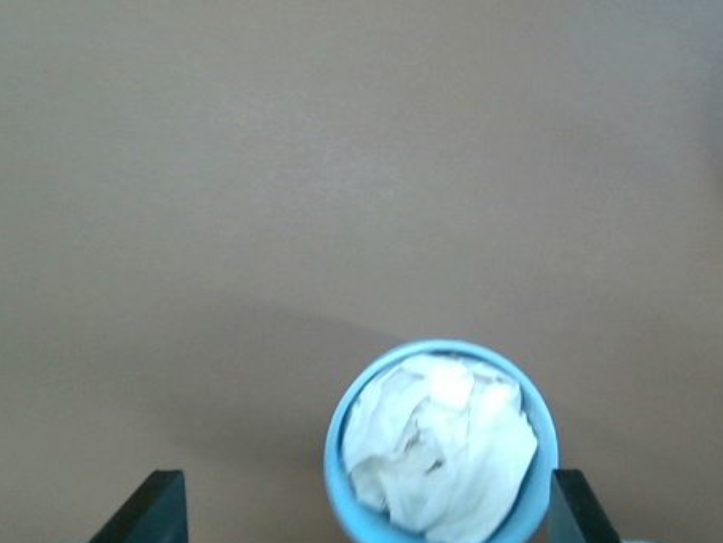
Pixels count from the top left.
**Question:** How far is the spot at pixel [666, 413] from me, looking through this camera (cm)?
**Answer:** around 31.0 cm

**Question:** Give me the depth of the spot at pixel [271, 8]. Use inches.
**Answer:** around 12.7 in

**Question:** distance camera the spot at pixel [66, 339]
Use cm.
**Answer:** around 31.7 cm

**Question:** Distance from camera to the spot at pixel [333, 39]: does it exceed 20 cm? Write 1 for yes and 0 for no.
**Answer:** 1

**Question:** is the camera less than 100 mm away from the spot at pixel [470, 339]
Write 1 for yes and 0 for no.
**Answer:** 0

